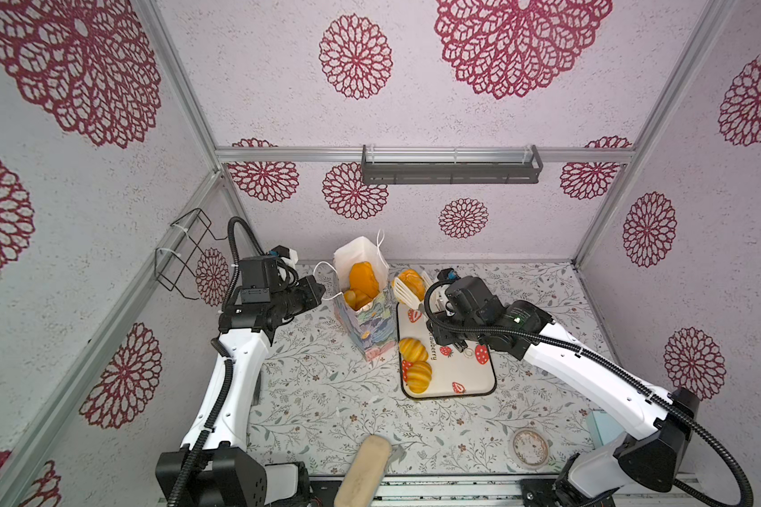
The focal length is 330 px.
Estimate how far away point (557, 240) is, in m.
1.221
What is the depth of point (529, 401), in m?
0.909
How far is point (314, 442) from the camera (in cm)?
84.3
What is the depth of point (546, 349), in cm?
47.8
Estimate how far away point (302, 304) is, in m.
0.688
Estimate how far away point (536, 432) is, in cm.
83.7
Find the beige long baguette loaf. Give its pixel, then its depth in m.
(371, 457), 0.792 m
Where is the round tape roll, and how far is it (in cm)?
(529, 448), 83.2 cm
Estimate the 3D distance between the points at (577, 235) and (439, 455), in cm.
89.5
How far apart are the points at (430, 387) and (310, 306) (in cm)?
42.7
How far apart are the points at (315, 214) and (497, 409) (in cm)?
83.2
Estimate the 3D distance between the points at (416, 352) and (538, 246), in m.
0.649
